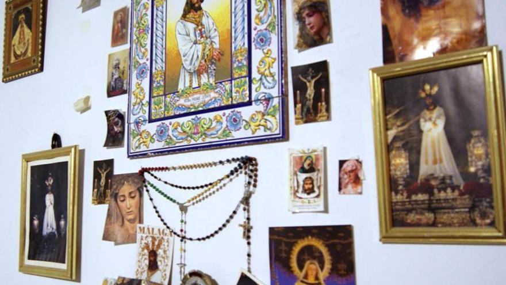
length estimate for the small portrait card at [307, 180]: 9 cm.
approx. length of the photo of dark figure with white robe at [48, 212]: 18 cm.
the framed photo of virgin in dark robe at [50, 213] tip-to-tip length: 23 cm.
